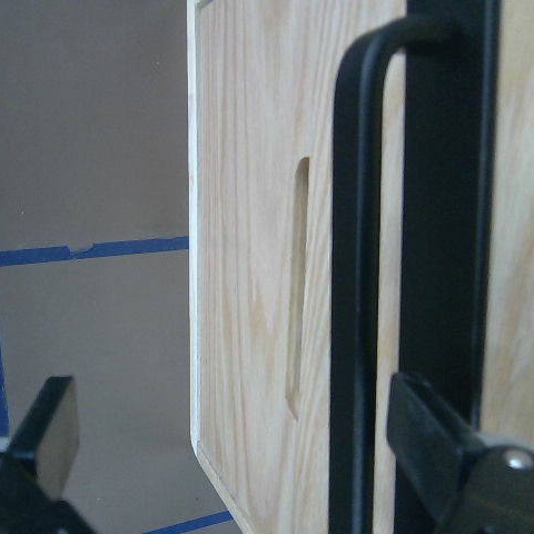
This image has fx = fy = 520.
Homework: given the wrist camera view, must the robot's hand move up or down to point directly at the handle at (350, 277)?
(A) up (B) down
A
how far left or right do the fingers have to go to be in line with the handle at (350, 277)
(A) right: 2.9 cm (B) left: 2.9 cm
A
